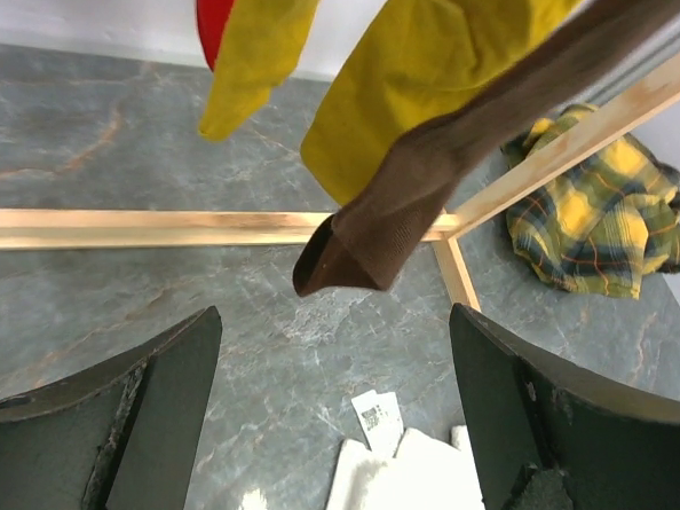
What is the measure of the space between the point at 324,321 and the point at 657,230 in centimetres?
50.0

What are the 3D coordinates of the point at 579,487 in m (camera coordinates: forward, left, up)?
(0.069, -0.038, -0.036)

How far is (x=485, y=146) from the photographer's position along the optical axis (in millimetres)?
141

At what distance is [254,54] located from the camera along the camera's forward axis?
0.215 meters

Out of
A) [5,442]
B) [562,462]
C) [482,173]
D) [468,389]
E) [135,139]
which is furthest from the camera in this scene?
[482,173]

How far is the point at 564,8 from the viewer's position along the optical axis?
0.169 m

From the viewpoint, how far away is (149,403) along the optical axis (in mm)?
94

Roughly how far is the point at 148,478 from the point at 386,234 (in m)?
0.111

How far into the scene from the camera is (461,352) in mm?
134

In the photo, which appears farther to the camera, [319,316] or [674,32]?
[674,32]

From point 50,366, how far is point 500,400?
27.3cm

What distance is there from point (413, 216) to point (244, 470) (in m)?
0.227

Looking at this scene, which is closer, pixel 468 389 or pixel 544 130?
pixel 468 389

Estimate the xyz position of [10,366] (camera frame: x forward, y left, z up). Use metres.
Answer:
(0.260, 0.194, -0.065)

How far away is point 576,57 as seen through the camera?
4.40 inches

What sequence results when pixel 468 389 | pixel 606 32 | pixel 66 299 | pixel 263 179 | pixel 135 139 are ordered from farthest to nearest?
pixel 263 179 > pixel 135 139 > pixel 66 299 > pixel 468 389 > pixel 606 32

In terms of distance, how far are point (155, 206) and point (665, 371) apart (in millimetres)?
675

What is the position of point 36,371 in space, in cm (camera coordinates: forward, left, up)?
(26.5, 18.2, -7.0)

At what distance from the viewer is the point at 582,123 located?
0.337 m

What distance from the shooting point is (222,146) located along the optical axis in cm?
39.9

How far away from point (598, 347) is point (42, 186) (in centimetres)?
60.5

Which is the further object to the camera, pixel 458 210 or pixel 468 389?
pixel 458 210

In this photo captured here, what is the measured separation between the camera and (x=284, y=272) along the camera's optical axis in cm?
37.7
